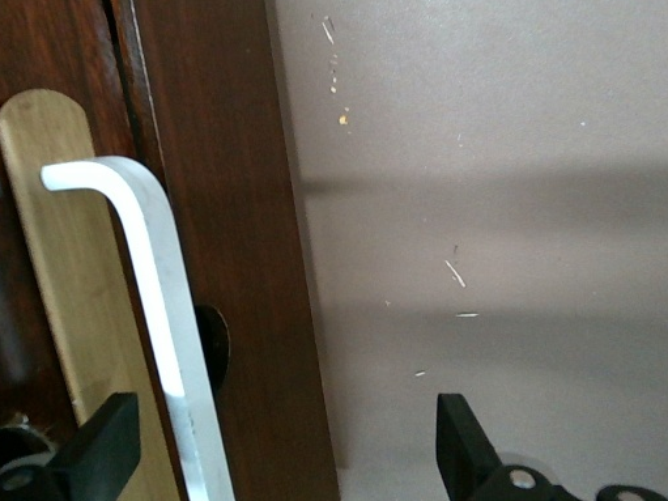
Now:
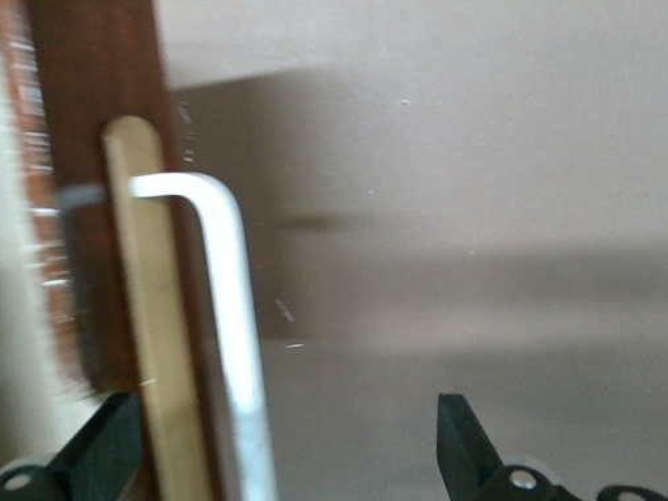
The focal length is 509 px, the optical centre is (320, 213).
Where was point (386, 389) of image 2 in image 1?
[590, 370]
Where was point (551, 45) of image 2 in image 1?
out of view
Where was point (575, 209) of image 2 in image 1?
out of view
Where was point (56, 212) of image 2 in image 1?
moved
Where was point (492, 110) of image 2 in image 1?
out of view
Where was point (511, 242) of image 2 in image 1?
out of view
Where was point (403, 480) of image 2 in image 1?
[604, 475]
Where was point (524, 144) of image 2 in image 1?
out of view
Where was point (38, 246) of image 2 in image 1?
moved
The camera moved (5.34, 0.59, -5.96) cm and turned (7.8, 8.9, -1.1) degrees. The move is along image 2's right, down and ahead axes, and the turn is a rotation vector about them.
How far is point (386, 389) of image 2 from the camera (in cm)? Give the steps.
Same point in image 1: (590, 370)
Lens distortion: small
Without the rotation = (590, 370) rotated by (-7.8, -8.9, 1.1) degrees = (503, 441)
Shift in x = 503 - 386 = 117 px
Pixels from centre = 503 - 320 = 183 px
Depth = (focal length × move right - pixels from centre × move ahead) / shift = (509 × 5.34 - 183 × (-5.96)) / 117 = (2718.06 - (-1090.68)) / 117 = 3808.74 / 117 = 32.6 cm
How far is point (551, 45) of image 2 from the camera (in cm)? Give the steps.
Same point in image 1: out of view, so can't triangulate
Depth by eye ≈ 27.3 cm
